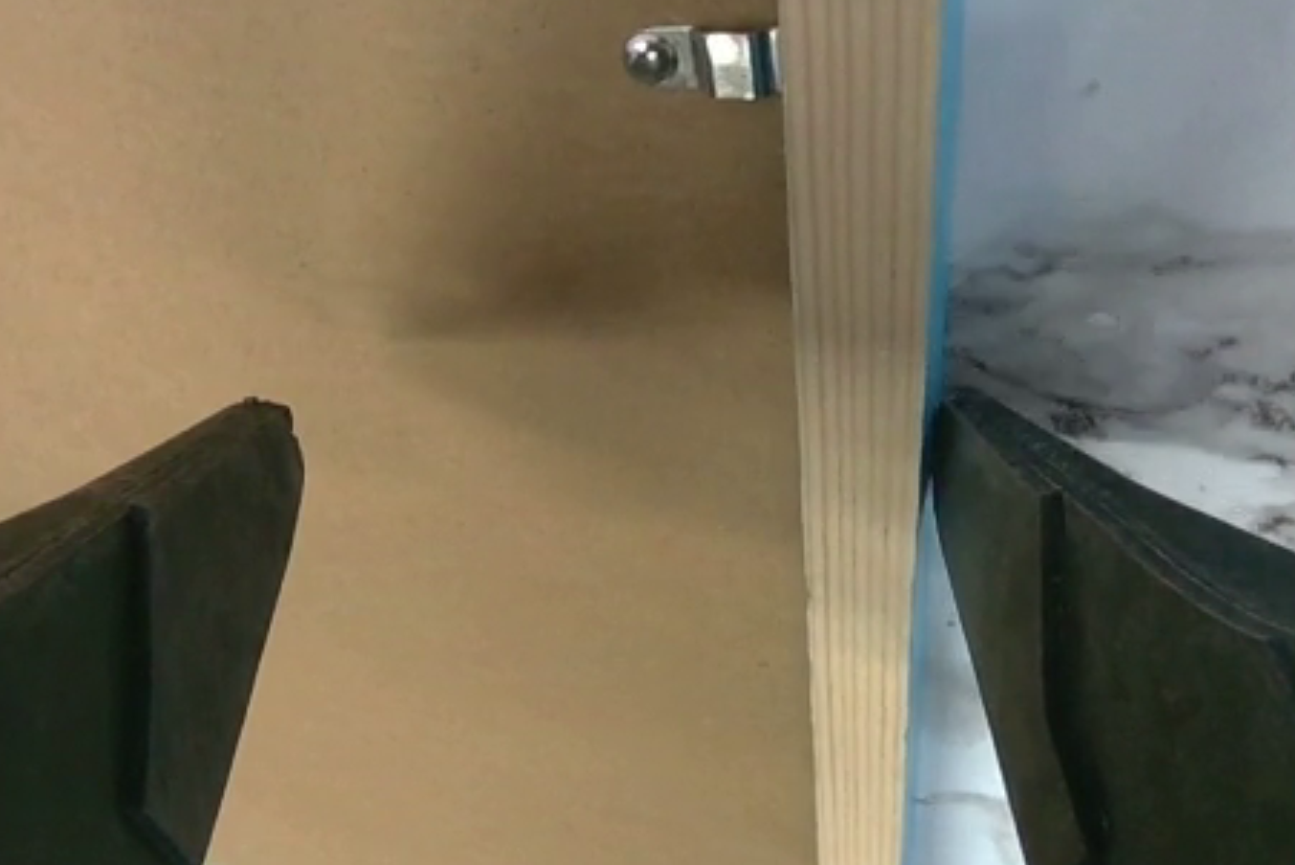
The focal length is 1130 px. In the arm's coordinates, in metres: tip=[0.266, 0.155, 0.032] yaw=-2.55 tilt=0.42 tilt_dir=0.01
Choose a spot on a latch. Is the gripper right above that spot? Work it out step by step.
Latch: at (736, 67)
Going straight down, the gripper lands at: (649, 356)
Error right in the image ≈ 0.012 m
Error up in the image ≈ 0.048 m
Image right, in the arm's axes = (cos(yaw), sin(yaw)) = (cos(-2.55), sin(-2.55)) = (-0.830, -0.558)
Image up, in the arm's axes = (-sin(yaw), cos(yaw)) = (0.558, -0.830)
Move = error right × image right + error up × image up = 0.012 × (-0.830, -0.558) + 0.048 × (0.558, -0.830) = (0.017, -0.047) m
Target = tip + move = (0.266, 0.155) + (0.017, -0.047) = (0.283, 0.108) m
Distance to move = √(0.017² + (-0.047)²) = 0.050 m
Lined up (within 0.02 m)? 0.050 ≥ 0.02, so no
